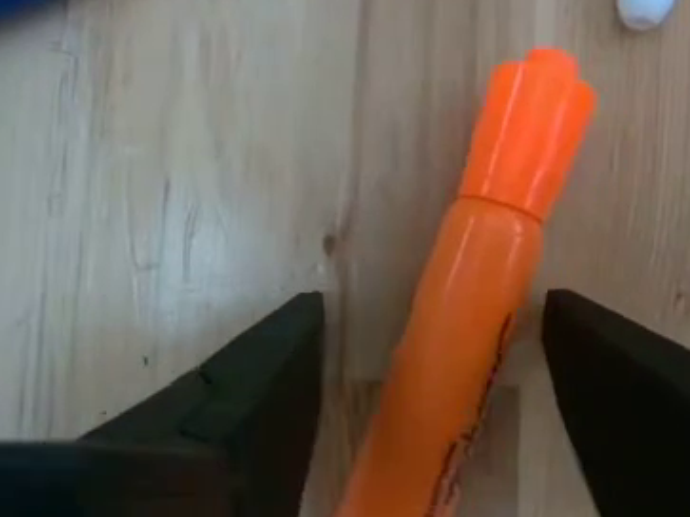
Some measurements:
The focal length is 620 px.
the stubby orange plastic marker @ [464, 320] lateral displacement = Right 2mm
